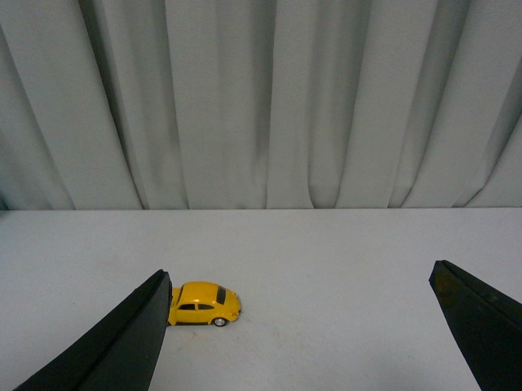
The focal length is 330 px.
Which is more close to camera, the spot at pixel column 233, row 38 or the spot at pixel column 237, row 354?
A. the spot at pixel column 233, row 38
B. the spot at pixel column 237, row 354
B

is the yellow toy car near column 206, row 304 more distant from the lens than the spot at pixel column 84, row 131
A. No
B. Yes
A

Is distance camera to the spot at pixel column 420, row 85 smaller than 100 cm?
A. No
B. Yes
B

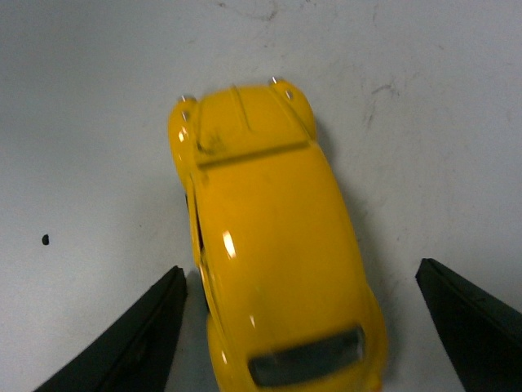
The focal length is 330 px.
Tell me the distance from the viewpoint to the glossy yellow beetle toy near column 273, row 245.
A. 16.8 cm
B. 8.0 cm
B

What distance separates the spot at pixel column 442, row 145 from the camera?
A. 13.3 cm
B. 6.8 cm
A

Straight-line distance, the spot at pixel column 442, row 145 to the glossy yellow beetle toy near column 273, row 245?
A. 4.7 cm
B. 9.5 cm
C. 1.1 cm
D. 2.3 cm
B

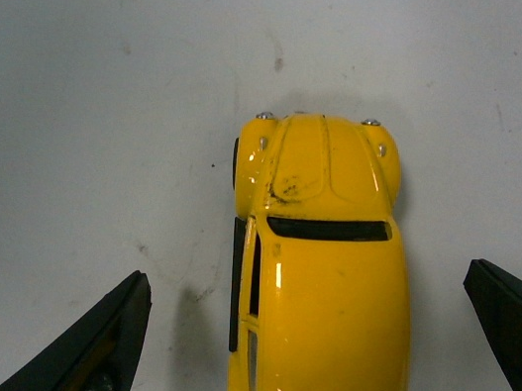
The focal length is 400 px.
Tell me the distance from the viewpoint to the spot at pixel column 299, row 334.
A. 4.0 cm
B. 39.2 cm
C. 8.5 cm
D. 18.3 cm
C

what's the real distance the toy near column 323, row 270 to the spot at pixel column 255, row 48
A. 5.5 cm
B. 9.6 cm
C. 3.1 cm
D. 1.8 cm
B

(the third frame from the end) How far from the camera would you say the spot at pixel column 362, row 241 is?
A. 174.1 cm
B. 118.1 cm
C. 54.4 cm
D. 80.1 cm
C

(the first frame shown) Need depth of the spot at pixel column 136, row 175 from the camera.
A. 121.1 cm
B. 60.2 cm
B

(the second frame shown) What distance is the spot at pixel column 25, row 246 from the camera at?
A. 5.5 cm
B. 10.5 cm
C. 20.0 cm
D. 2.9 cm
B

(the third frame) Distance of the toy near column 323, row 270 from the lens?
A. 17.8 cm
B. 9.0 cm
B

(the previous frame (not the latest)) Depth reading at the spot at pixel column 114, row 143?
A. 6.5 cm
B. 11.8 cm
B

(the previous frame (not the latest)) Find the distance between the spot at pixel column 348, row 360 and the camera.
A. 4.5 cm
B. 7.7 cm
B

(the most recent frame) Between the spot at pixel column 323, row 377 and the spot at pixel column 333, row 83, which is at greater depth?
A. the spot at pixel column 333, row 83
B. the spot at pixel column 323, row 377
A

